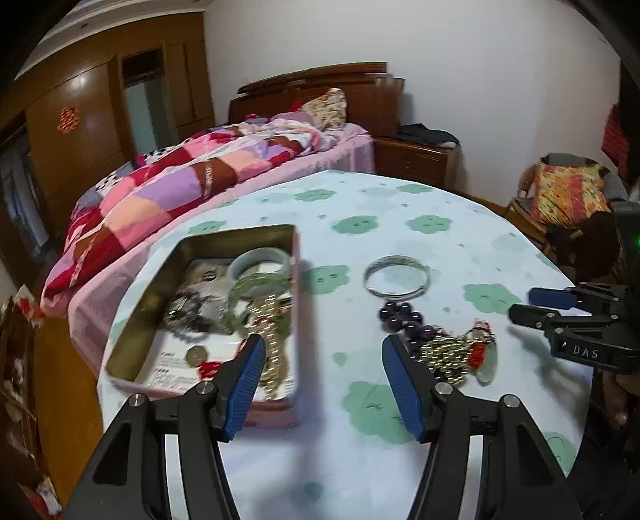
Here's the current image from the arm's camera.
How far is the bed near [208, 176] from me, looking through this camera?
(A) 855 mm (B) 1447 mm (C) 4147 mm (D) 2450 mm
A
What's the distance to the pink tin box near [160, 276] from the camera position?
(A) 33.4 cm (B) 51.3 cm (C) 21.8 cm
C
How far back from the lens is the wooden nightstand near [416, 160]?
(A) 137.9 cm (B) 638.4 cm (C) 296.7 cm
A
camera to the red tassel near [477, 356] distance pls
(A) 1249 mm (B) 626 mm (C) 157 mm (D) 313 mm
C
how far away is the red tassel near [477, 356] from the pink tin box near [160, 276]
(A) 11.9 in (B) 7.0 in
A
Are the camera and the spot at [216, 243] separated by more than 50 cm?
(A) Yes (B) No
B
